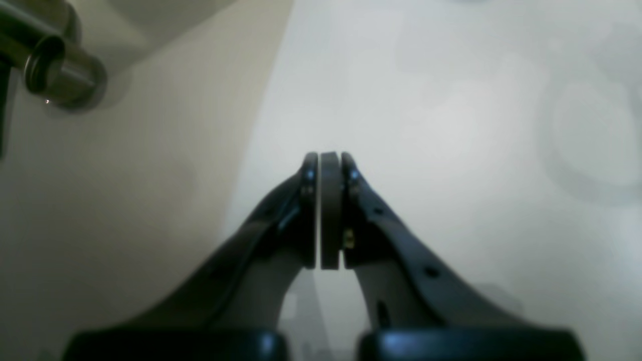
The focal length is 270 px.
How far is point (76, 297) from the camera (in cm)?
23.7
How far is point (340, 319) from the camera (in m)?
0.197
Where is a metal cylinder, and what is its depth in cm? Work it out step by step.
Position in the image: (63, 74)
Opposite edges: (47, 101), (80, 48)
Apparent size = sqrt((80 - 47)^2 + (101 - 48)^2) = 62 px
Real size: about 5.7 cm
Depth = focal length * real size / apparent size = 270 * 5.7 / 62 = 24.8 cm
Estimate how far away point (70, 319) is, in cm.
23.5
